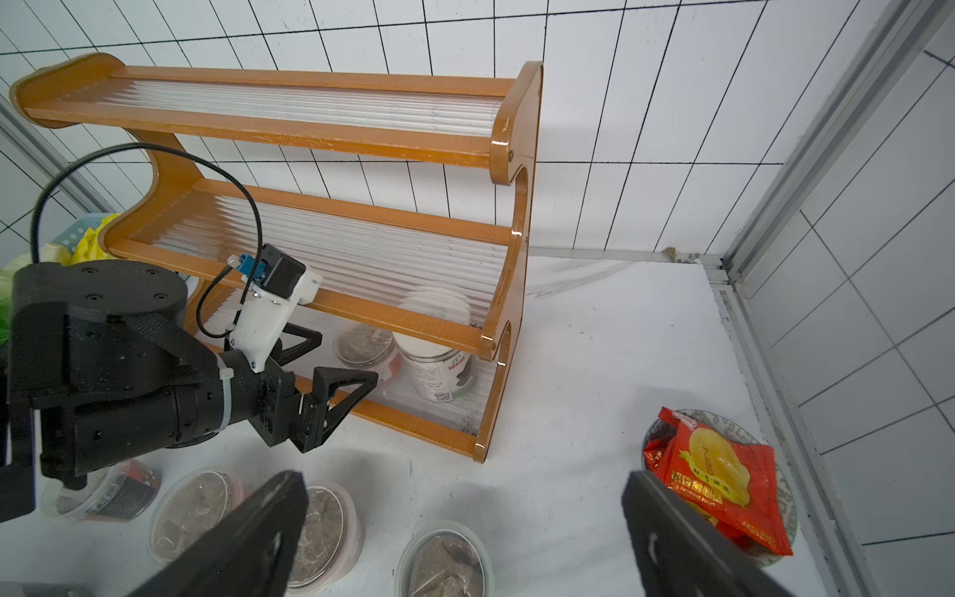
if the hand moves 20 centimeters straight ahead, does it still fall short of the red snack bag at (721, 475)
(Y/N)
N

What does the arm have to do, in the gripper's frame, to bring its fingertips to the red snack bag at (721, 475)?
22 centimeters right, then 17 centimeters down, then 13 centimeters forward

